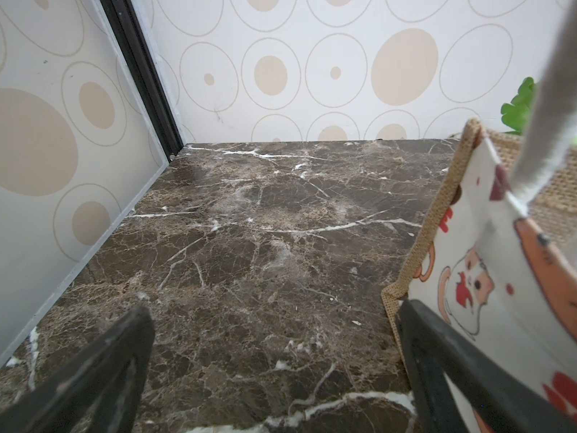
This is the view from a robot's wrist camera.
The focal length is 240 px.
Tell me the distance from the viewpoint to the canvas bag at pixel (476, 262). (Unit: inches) 4.1 in
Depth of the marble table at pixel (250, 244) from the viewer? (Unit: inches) 10.9 in
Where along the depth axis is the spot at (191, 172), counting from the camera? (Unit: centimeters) 39.9 cm
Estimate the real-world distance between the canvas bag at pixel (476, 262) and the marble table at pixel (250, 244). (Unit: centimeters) 21.3 cm
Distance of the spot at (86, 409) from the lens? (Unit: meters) 0.063 m
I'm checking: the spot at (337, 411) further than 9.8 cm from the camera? yes
